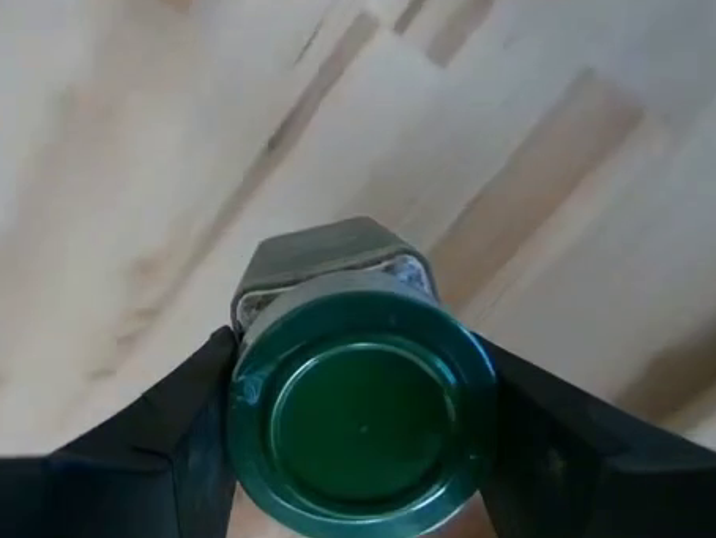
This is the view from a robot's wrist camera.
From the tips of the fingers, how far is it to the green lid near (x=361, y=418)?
30 mm from the fingertips.
